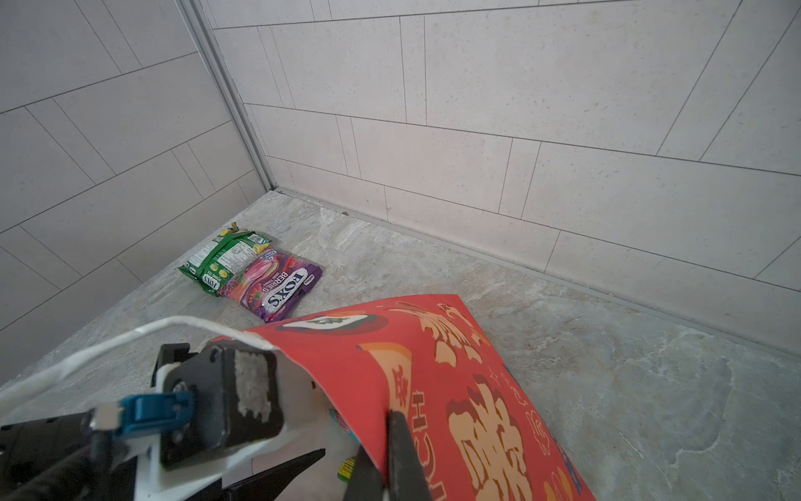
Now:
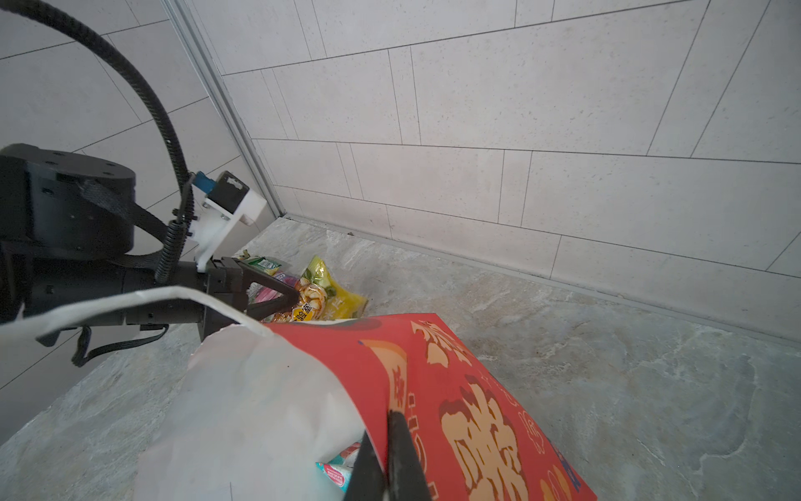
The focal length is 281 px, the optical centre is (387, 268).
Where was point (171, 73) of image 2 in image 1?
[156, 20]
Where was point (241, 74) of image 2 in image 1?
[235, 29]
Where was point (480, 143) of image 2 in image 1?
[488, 129]
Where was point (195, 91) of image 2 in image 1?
[183, 44]
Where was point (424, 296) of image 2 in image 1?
[419, 282]
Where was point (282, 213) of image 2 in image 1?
[273, 186]
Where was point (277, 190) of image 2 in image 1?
[269, 161]
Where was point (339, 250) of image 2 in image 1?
[333, 229]
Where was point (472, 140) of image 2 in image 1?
[480, 124]
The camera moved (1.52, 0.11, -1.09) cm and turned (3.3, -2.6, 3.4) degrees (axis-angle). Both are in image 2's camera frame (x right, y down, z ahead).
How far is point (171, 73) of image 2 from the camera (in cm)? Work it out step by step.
Match in image 1: (156, 20)
Lens distortion: small, but non-square pixels can throw off triangulation
Depth by eye ≈ 60.0 cm
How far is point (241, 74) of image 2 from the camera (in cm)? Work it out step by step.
Match in image 1: (235, 29)
Lens distortion: small, but non-square pixels can throw off triangulation
Depth by eye ≈ 61.1 cm
